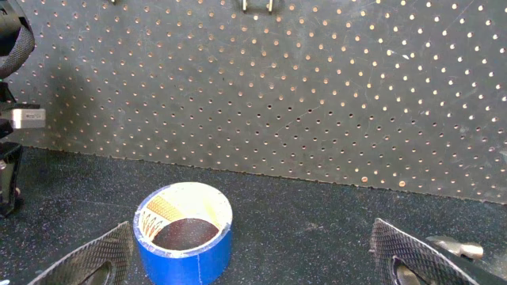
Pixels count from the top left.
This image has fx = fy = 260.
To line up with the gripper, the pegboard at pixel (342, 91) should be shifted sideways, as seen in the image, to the left.
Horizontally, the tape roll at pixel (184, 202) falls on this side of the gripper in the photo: left
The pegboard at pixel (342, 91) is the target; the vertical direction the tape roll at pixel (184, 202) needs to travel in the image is up.
